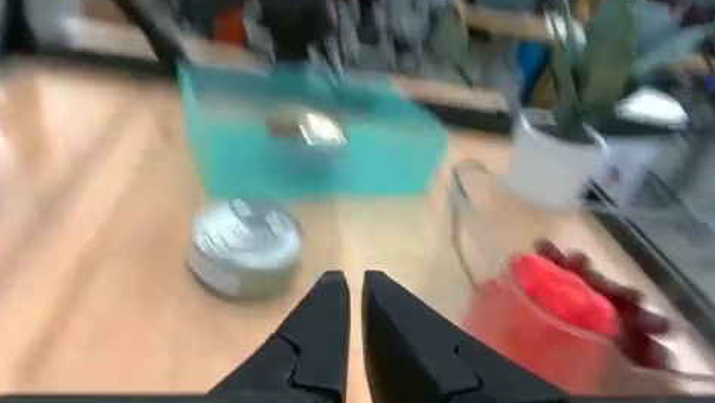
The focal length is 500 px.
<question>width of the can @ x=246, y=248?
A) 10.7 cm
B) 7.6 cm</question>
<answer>B)</answer>
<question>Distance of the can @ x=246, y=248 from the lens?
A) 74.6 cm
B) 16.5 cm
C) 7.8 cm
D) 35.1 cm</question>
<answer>D)</answer>
